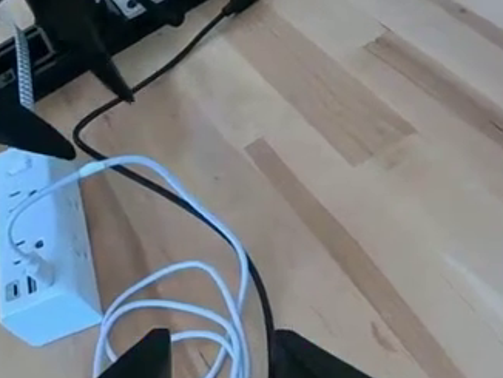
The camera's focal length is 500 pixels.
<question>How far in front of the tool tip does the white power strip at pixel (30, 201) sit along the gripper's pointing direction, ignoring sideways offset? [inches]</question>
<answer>Roughly 8.0 in ahead of the tips.</answer>
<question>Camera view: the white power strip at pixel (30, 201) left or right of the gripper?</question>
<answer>Left!</answer>
